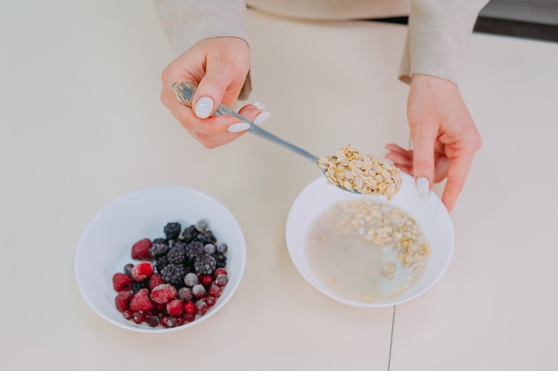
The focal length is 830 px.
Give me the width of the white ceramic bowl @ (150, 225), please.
15 cm.
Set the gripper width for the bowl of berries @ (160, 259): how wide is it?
15 cm.
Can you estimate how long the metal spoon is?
20 cm.
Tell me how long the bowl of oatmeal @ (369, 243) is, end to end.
15 cm.
